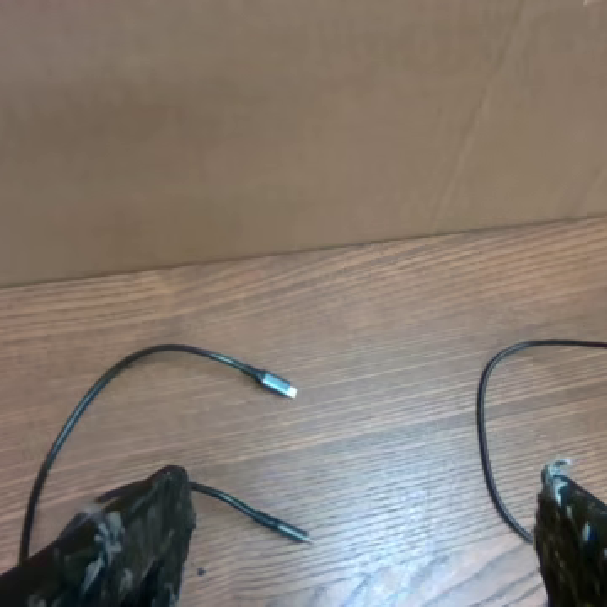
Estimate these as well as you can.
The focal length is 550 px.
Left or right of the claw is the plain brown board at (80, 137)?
Left
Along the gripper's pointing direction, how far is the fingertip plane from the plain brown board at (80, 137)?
About 258mm
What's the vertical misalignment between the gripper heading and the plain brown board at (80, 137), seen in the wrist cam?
Up by 20mm
